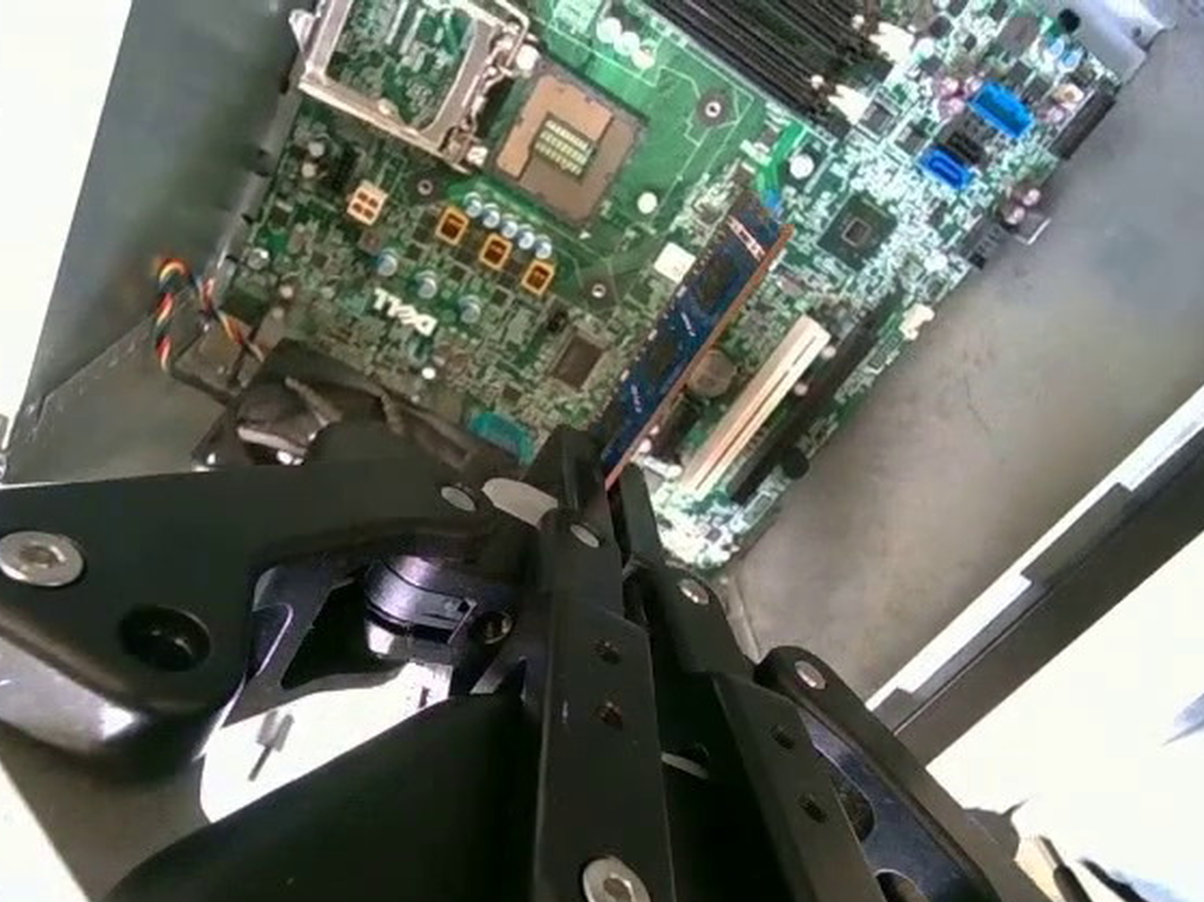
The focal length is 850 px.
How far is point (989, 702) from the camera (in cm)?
23.5
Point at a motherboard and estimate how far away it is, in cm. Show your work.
Position in the image: (662, 224)
Endpoints: (229, 285), (955, 285)
Span in pixels = 955 − 229 = 726 px
Actual span ≈ 28.2 cm
Depth = focal length × actual span ÷ span in pixels = 850 × 28.2 ÷ 726 = 33.0 cm
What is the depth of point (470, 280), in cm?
32.9
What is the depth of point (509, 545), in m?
0.123
